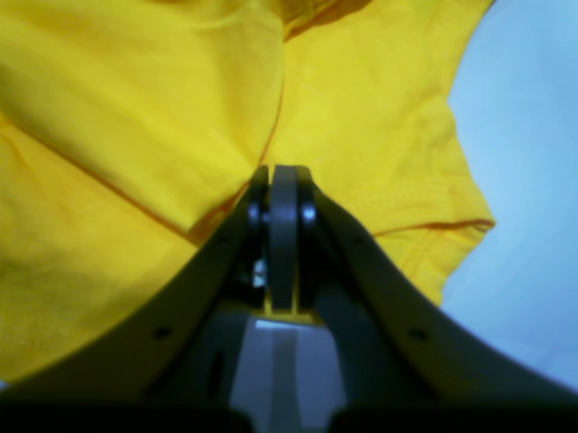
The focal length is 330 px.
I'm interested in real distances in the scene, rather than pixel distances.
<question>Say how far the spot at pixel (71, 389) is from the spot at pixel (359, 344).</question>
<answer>5.2 cm</answer>
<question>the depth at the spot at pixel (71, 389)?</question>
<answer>4.6 cm</answer>
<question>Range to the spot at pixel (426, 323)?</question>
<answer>6.0 cm</answer>
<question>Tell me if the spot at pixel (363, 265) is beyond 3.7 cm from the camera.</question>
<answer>yes</answer>
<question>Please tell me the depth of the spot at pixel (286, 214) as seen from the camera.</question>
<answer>9.1 cm</answer>
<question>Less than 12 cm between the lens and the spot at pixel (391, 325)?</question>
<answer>yes</answer>
